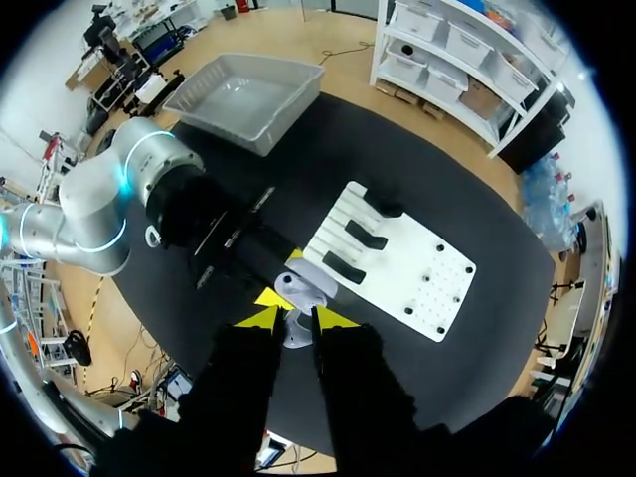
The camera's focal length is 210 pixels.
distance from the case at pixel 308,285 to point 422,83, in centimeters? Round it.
172

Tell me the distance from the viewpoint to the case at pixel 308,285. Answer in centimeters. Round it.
18

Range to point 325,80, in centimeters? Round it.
139

